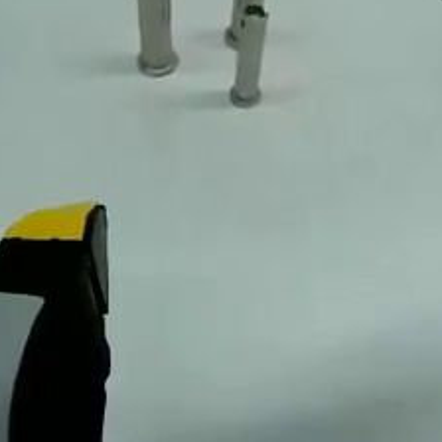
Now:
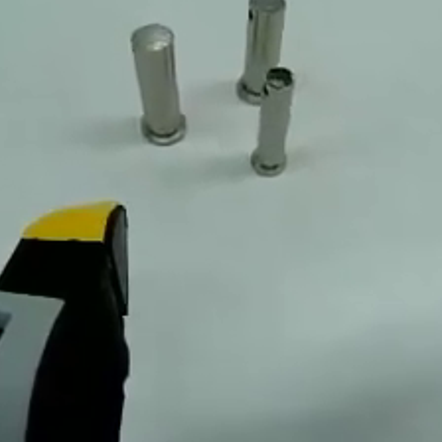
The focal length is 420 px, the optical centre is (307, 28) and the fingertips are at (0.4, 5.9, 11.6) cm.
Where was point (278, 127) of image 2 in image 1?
[253, 58]
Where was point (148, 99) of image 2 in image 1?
[145, 35]
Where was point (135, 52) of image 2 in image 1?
out of view
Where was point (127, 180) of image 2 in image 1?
[119, 109]
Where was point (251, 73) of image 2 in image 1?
[237, 20]
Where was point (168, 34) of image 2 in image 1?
out of view
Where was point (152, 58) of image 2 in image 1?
out of view
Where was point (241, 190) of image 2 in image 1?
[220, 118]
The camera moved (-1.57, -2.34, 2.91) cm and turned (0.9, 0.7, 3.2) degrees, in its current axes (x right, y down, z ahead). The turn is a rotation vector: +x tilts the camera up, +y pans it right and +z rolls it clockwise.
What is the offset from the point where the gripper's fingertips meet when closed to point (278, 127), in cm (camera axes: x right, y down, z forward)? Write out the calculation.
In image 1: (253, 58)
Lens distortion: small
With the camera's turn undone = (253, 58) rotated by (-0.9, -0.7, -3.2) degrees = (250, 68)
Parallax in y = 68 − 127 = -59 px
Pixels from centre = 68 − 28 = 40 px
Depth = (focal length × move down − pixels from centre × move ahead) / parallax = (420 × (-2.34) − 40 × 2.91) / (-59) = (-982.8 − 116.4) / (-59) = -1099.2 / (-59) = 18.6 cm
Right of the camera = (x − centre x) × depth / focal length = (278 − 307) × 18.6 / 420 = -1.3 cm
Down from the camera = (y − centre y) × depth / focal length = (127 − 28) × 18.6 / 420 = 4.4 cm
From the fingertips = (right, down, depth) − fingertips = (-1.3, 4.4, 18.6) − (0.4, 5.9, 11.6) = (-1.7, -1.5, 7.0) cm
Between the fingers? no
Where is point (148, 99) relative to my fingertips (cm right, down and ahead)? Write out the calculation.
In image 1: (145, 35)
Lens distortion: too large to triangulate
Depth ≈ 19.2 cm
Right of the camera ≈ -7.7 cm
Down from the camera ≈ 3.5 cm
From the fingertips = (right, down, depth) − fingertips = (-7.7, 3.5, 19.2) − (0.4, 5.9, 11.6) = (-8.1, -2.4, 7.6) cm
Between the fingers? no
